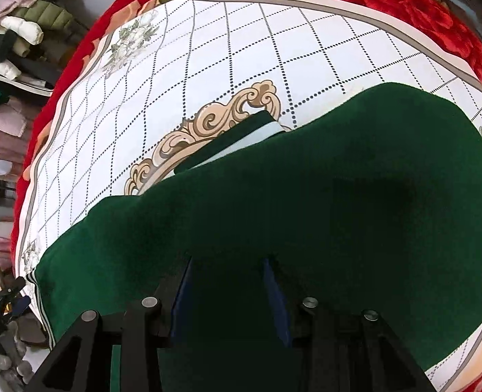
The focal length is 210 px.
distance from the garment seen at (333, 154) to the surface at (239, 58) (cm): 19.7
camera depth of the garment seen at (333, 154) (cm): 12.4
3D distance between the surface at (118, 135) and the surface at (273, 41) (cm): 24.8
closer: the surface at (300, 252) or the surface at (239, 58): surface at (300, 252)
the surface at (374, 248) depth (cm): 11.1
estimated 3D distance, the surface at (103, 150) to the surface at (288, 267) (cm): 28.5
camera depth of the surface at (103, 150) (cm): 24.9
